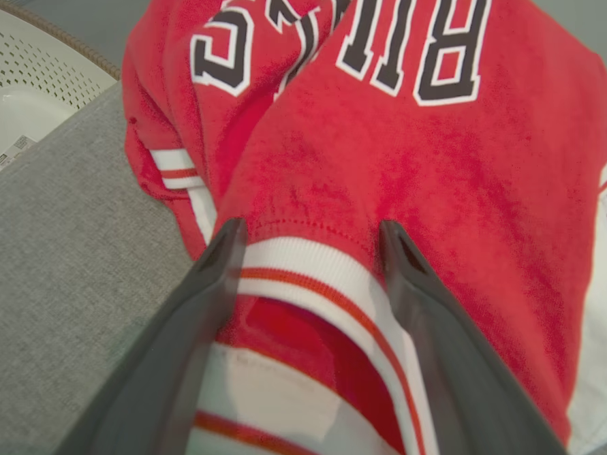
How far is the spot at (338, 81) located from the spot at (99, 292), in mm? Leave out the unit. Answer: 124
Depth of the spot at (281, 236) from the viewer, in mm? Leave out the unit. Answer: 98
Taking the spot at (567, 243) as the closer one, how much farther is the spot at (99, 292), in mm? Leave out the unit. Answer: 23
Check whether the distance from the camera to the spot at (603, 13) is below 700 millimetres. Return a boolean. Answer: True
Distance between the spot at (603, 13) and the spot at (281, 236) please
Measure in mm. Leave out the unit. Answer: 560
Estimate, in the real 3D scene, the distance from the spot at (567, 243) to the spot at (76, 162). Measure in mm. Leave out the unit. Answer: 201
